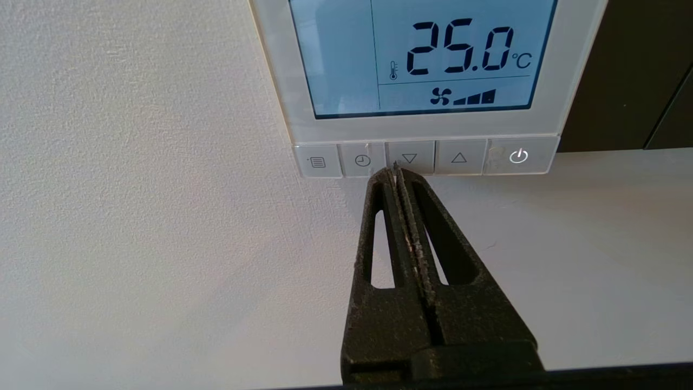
- Quick one: depth of the down-arrow button at column 410, row 158?
- 11.7 cm
- Am I right that the buttons at column 459, row 157 is closer to the camera than the surface at column 637, row 257, or not?
- yes
- Distance from camera: which is greater, the surface at column 677, row 207 or the clock button at column 362, row 161?
- the surface at column 677, row 207
